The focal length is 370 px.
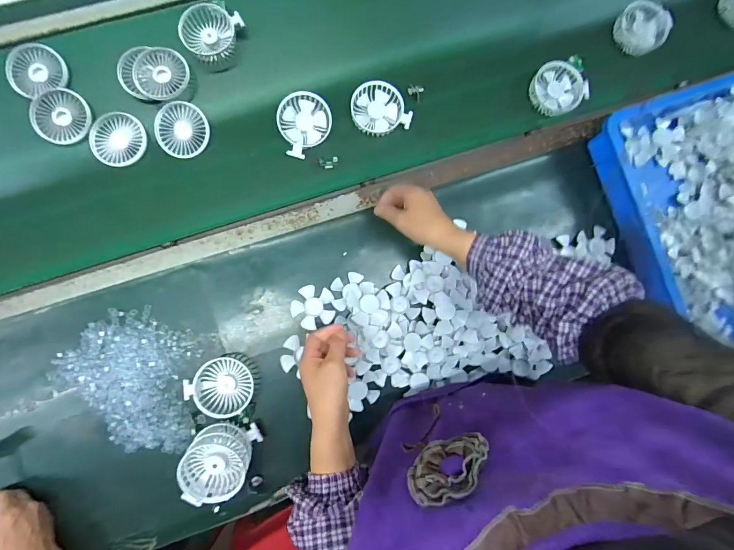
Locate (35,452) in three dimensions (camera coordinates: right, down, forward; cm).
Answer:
(-53.7, 28.8, 58.1)

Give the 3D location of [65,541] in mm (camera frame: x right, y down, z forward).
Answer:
(-483, 426, 581)

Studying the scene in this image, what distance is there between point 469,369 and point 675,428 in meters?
0.392

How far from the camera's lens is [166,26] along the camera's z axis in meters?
0.596

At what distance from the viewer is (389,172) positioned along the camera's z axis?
0.648m

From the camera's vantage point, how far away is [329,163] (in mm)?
626

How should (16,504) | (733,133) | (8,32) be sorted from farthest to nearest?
(733,133), (8,32), (16,504)

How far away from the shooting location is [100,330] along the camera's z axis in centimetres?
56.7

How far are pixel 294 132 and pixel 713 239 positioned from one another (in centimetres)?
75.6

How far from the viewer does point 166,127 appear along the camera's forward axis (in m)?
0.593

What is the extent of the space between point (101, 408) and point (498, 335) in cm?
64.3

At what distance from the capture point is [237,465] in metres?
0.529

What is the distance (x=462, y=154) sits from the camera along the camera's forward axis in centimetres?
67.2

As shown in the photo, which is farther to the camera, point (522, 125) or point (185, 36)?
point (522, 125)

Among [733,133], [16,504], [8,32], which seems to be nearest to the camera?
[16,504]

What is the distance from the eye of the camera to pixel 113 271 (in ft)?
1.911

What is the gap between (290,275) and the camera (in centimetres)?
61.0

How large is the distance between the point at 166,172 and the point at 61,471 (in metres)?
0.521

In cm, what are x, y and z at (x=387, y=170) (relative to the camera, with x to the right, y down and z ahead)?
(3.6, -18.7, 64.7)

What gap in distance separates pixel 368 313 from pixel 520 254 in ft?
0.838

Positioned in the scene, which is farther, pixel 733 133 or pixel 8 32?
pixel 733 133

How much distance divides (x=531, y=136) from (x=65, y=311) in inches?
34.01
